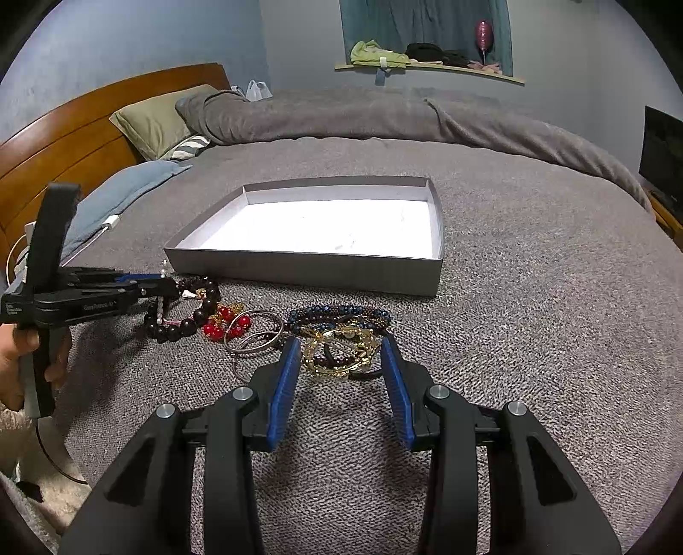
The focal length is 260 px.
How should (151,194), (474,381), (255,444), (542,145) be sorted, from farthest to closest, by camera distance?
(151,194)
(542,145)
(474,381)
(255,444)

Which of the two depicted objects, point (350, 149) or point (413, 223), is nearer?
point (413, 223)

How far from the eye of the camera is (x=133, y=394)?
0.482 ft

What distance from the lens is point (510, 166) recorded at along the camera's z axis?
462 millimetres

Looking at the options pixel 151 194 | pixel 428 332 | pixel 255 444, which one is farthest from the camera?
pixel 151 194

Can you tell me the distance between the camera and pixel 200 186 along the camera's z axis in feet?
1.806

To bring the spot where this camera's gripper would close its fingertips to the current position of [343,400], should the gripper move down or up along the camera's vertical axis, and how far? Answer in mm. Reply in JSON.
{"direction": "down", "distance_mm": 34}

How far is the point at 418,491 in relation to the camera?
9.9 cm

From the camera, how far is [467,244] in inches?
9.87

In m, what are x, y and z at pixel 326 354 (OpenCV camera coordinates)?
(-0.008, 0.050, 0.171)

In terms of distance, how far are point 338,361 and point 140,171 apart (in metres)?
0.931

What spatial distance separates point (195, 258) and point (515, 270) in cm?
32.1

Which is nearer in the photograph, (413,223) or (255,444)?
(255,444)

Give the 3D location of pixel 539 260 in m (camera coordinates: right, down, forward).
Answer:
(0.210, -0.021, 0.217)

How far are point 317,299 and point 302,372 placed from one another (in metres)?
0.071

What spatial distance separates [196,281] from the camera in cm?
24.8

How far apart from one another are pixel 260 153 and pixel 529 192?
0.705m

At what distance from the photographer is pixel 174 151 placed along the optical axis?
87.5cm

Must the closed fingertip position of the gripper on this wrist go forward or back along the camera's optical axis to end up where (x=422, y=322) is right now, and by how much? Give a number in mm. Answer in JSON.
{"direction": "forward", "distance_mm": 54}

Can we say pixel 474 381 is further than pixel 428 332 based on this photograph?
No

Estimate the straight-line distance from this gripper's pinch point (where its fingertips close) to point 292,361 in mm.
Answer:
34

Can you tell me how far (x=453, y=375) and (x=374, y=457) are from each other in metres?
0.069

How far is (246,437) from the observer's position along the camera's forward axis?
0.205 ft

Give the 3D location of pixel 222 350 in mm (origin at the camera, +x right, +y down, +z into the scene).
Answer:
(-90, 54, 184)

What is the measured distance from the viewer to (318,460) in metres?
0.115

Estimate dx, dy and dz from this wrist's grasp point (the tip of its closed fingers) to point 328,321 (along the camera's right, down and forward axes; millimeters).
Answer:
(-9, -5, 69)

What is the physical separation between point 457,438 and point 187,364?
0.187 metres
